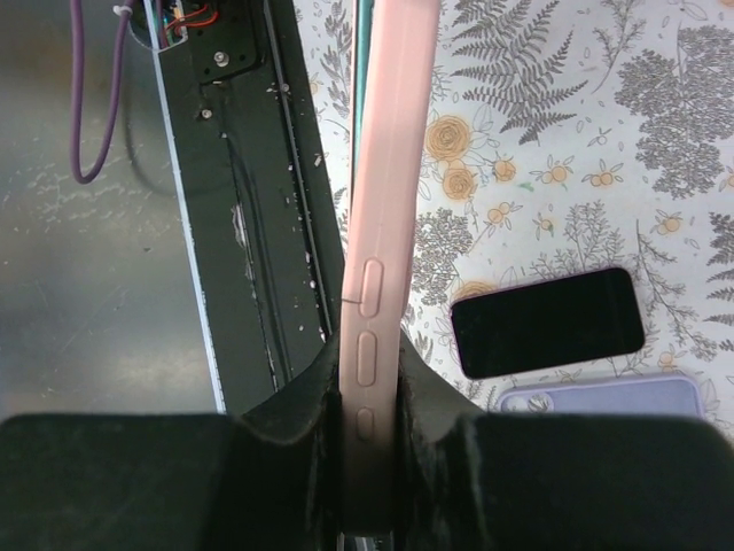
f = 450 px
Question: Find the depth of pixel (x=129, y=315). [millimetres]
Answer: 479 millimetres

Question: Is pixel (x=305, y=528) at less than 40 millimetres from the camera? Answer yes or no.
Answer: No

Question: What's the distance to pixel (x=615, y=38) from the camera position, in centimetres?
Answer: 35.8 centimetres

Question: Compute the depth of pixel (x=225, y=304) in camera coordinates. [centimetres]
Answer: 44.8 centimetres

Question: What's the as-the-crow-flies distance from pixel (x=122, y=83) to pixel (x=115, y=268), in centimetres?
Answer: 19.9 centimetres

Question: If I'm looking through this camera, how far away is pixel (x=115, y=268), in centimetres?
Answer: 48.2 centimetres

